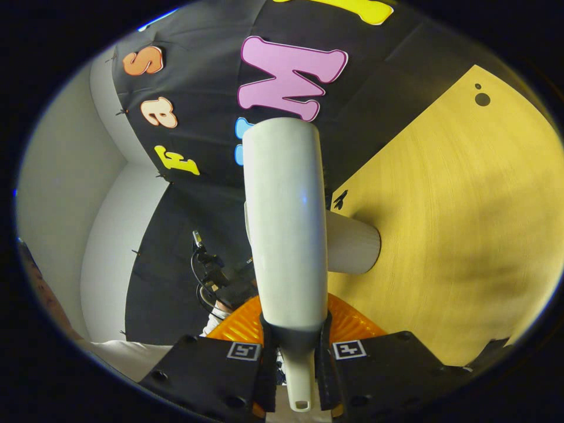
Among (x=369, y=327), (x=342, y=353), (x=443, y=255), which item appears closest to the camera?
(x=342, y=353)

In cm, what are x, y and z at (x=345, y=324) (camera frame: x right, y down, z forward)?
(3.4, 6.9, 8.0)

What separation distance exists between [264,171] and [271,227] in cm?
2.8

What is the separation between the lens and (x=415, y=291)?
0.314 meters

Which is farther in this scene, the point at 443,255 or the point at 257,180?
the point at 443,255

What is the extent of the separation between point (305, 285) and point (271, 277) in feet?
0.053

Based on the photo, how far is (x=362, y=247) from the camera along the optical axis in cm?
49.8

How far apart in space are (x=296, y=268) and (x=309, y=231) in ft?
0.065

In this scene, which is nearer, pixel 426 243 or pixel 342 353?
pixel 342 353

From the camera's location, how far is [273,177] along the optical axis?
7.7 centimetres

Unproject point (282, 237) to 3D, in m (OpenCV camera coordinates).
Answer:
(0.000, 0.012, 0.078)

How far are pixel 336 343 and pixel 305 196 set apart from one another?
0.075m

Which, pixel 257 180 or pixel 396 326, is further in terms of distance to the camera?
pixel 396 326

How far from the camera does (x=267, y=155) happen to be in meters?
0.078

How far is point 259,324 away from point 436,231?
16.80 inches

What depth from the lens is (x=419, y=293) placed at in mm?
296

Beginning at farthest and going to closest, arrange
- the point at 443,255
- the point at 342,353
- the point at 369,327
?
the point at 443,255
the point at 369,327
the point at 342,353

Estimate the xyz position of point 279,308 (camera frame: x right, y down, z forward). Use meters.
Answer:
(-0.002, 0.054, 0.082)

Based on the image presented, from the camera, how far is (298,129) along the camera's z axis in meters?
0.078

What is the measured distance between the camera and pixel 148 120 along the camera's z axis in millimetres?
821

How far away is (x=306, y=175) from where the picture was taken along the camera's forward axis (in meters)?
0.079

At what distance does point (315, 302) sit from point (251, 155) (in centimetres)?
8.6

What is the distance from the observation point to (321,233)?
3.28 inches
